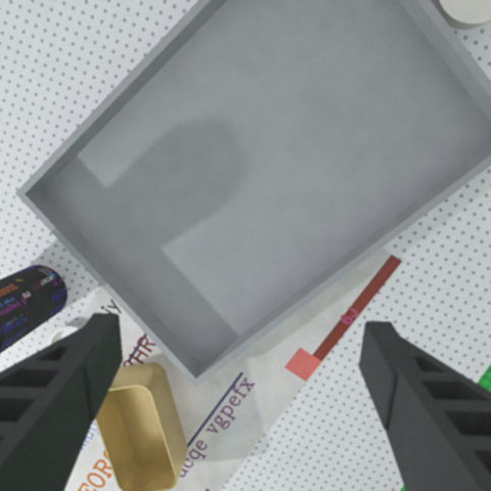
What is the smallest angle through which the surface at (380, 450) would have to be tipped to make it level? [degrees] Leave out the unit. 0
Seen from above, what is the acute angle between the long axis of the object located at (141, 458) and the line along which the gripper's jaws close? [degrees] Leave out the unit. 75
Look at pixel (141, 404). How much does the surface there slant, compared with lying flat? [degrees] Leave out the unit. 0
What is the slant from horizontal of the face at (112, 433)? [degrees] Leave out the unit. 90
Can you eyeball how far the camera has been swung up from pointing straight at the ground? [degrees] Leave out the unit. 14
